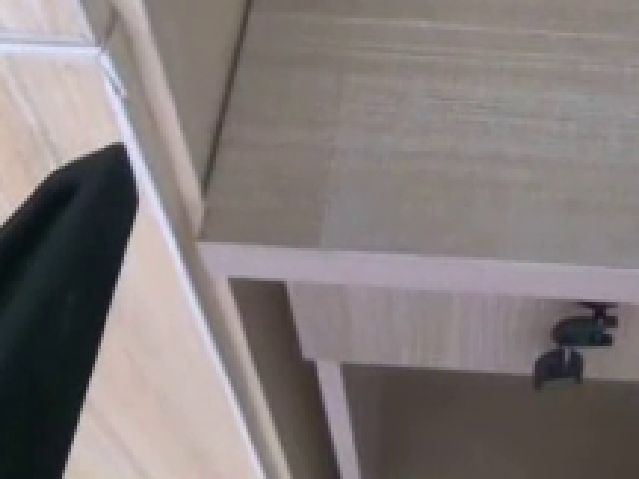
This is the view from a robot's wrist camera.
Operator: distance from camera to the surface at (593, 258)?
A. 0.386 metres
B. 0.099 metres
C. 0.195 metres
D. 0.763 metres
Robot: A.
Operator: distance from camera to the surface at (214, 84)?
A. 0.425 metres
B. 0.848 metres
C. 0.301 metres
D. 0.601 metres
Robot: A.
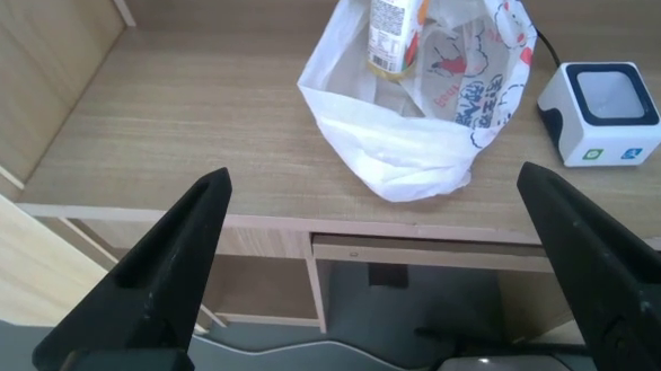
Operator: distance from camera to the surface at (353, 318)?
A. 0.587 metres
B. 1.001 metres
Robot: B.
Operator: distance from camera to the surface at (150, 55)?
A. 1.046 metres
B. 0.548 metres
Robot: B.
